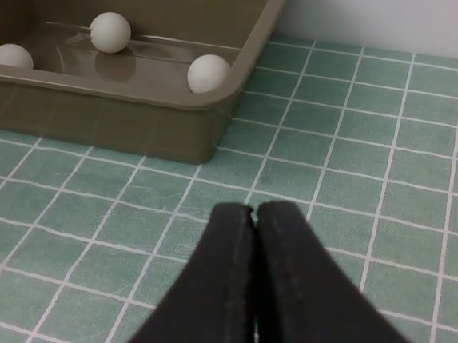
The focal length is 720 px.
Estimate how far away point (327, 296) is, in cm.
8.5
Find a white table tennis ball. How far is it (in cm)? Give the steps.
Position in the image: (110, 26)
Edges: (110, 12), (110, 53)
Size in the image = 53 - 12 = 41 px
Actual size: about 4.0 cm
Depth = focal length * actual size / size in the image = 720 * 4.0 / 41 = 70.2 cm
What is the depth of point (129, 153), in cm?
60.7
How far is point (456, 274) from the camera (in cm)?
49.2
